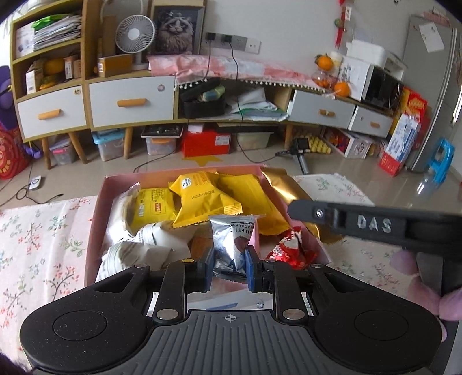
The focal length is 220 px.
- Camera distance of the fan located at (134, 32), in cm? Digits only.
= 64
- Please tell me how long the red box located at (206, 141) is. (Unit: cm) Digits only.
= 24
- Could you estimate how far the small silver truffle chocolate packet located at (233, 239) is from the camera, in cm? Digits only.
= 14
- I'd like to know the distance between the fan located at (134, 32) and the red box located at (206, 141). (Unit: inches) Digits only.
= 25
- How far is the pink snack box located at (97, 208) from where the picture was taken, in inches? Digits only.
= 9
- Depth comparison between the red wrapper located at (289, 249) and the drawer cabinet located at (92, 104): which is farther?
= drawer cabinet
